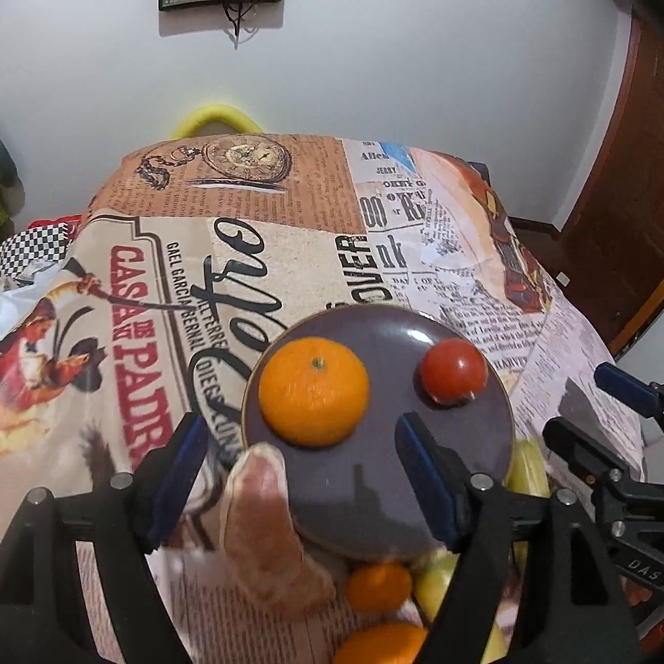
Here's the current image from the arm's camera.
How far is the newspaper-print cloth at <213, 242> away from the purple plate at <349, 493>? About 28.0 cm.
Would the orange at <315, 383> make it through a 13 cm-wide passage? (yes/no) Yes.
What's the range from the camera to the newspaper-print cloth at <213, 242>? About 33.0 cm.
